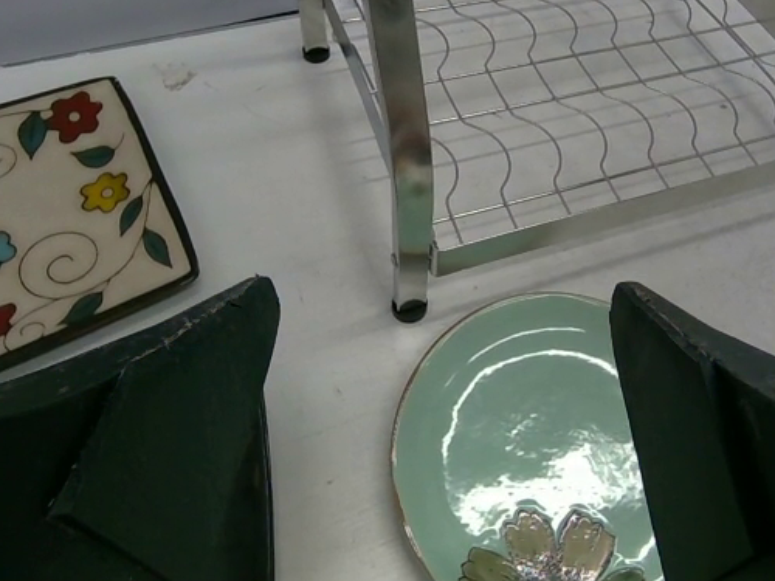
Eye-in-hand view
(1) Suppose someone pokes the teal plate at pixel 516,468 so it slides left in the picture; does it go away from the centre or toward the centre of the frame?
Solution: Toward the centre.
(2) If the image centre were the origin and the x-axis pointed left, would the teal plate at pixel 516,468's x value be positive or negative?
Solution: Negative.
